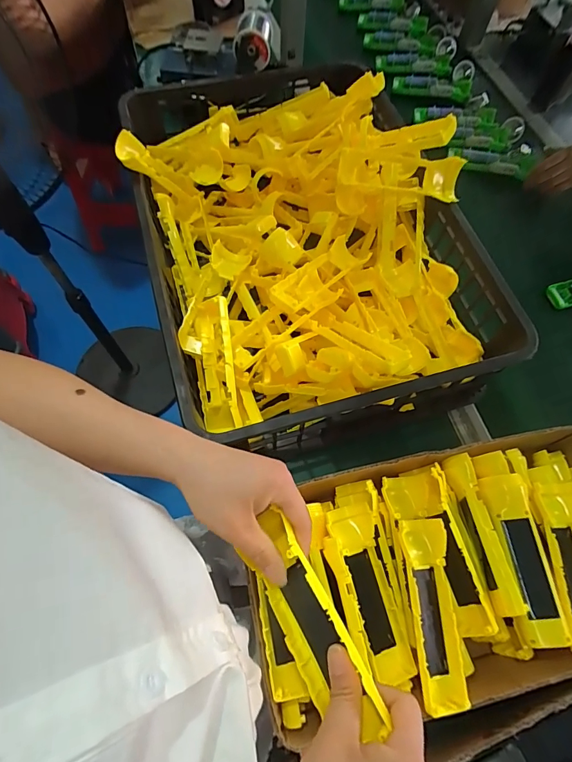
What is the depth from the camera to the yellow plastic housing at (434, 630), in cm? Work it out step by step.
Edge pixels: (423, 519), (452, 715)
Actual span parallel to the image plane ≈ 19.3 cm
Span in the image = √((452 - 423)² + (715 - 519)²) = 198 px
Focal length ≈ 400 px
Distance from the camera = focal length × actual span / span in the image = 400 × 19.3 / 198 = 39.0 cm
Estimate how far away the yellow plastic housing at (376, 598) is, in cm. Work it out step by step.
Edge pixels: (340, 508), (392, 686)
Actual span parallel to the image plane ≈ 18.7 cm
Span in the image = √((392 - 340)² + (686 - 508)²) = 185 px
Distance from the camera = focal length × actual span / span in the image = 400 × 18.7 / 185 = 40.4 cm
